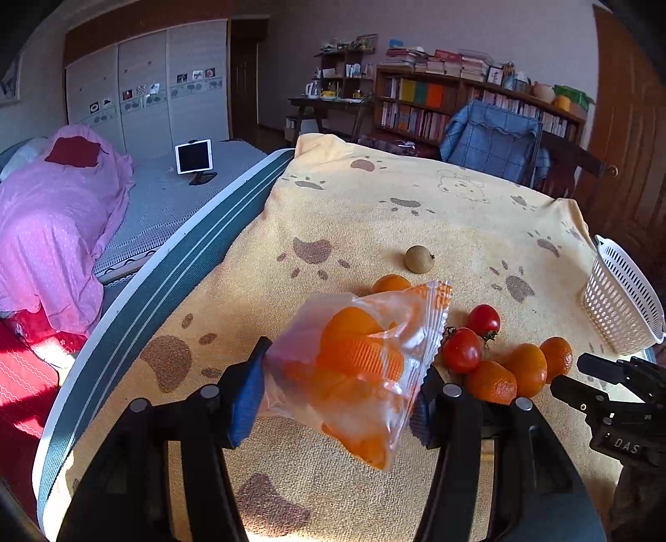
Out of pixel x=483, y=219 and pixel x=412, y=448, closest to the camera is pixel x=412, y=448.
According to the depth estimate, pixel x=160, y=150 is 256.6 centimetres from the camera.
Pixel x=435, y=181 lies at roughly 39.2 centimetres from the camera.
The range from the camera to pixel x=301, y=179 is 36.9 centimetres.
